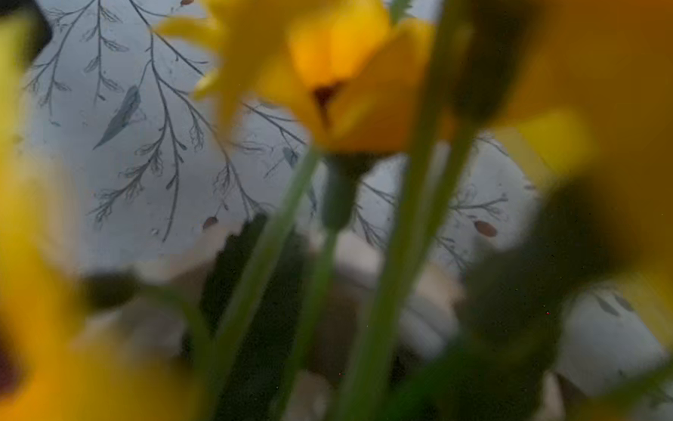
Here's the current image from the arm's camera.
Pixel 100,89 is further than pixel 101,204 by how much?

I'd say 3.1 centimeters.

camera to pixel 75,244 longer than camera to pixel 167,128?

No

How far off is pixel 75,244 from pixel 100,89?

I get 7.3 centimeters.

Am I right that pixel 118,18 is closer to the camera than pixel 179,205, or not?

No

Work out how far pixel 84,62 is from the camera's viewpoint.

Looks like 21.6 centimeters.

